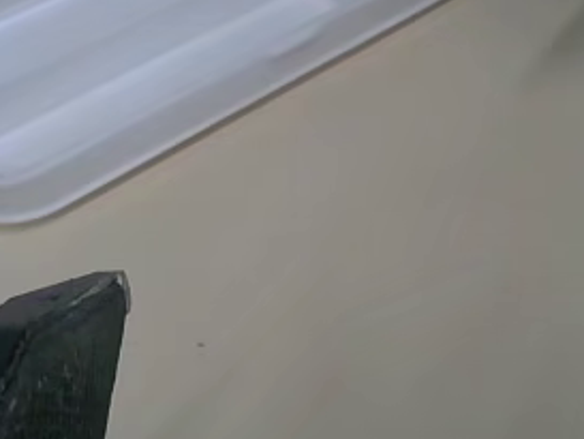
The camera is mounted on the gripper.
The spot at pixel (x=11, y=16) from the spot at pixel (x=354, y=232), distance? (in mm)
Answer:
approximately 143 millimeters
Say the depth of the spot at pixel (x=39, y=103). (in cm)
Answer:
approximately 26 centimeters
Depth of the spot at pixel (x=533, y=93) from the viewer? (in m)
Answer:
approximately 0.25 meters
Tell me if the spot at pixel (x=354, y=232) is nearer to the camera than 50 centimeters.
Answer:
yes
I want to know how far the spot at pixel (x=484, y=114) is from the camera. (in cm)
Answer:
approximately 24 centimeters
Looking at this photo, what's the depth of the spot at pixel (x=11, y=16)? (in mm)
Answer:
approximately 283 millimeters
